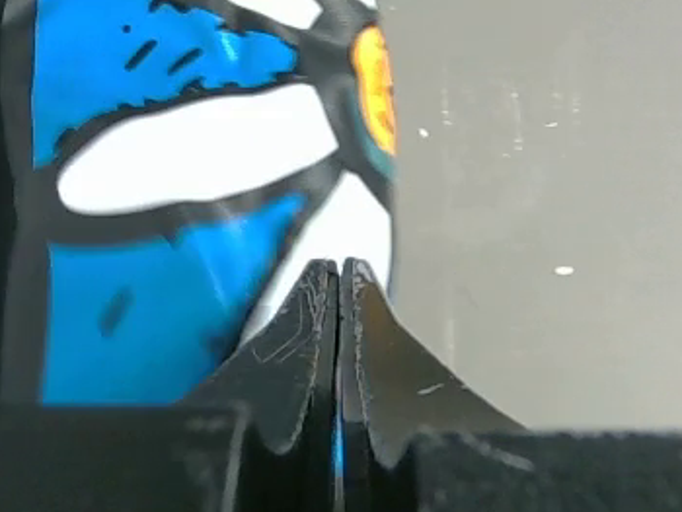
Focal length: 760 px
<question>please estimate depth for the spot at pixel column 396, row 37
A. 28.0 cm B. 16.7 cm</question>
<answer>A. 28.0 cm</answer>
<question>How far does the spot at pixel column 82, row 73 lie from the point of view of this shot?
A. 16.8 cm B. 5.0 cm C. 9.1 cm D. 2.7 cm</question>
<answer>A. 16.8 cm</answer>
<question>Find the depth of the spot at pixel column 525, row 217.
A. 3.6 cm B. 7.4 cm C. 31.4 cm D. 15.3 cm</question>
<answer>C. 31.4 cm</answer>
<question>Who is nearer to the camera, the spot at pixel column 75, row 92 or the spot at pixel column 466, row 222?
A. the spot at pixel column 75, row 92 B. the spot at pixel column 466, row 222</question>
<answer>A. the spot at pixel column 75, row 92</answer>
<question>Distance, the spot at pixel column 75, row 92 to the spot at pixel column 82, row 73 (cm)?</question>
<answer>0.5 cm</answer>
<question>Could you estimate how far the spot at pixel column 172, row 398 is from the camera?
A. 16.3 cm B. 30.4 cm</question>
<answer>A. 16.3 cm</answer>
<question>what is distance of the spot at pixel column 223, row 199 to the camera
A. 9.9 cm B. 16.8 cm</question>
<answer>B. 16.8 cm</answer>
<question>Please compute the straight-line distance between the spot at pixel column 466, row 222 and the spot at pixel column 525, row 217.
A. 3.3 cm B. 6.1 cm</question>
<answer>A. 3.3 cm</answer>
